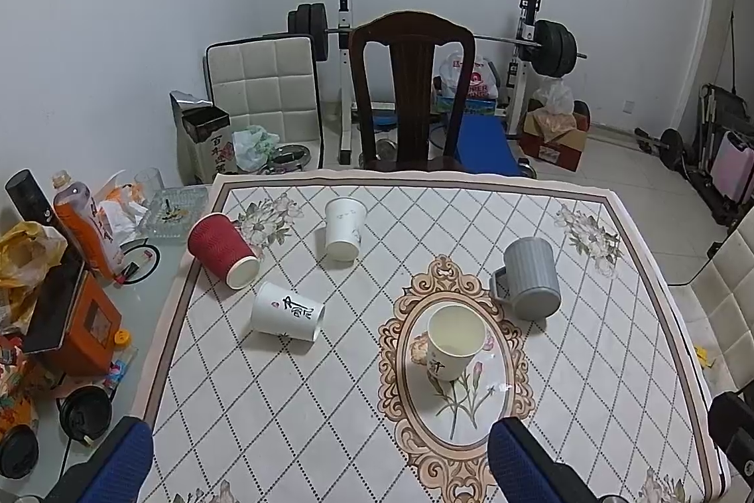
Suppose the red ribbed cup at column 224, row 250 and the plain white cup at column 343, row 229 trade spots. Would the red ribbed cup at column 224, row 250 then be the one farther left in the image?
no
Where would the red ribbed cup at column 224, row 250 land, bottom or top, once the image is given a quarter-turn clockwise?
top
